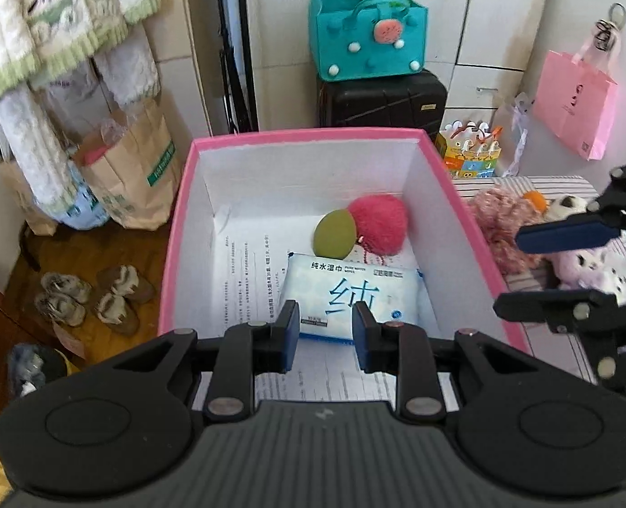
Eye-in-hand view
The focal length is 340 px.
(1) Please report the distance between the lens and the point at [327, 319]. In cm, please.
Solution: 27.5 centimetres from the camera.
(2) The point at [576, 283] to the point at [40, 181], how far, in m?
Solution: The distance is about 0.947 metres.
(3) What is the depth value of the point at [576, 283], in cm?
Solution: The depth is 26.1 centimetres.
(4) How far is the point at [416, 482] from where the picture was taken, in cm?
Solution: 3.9 centimetres or so.
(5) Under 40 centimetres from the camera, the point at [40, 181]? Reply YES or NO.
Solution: NO
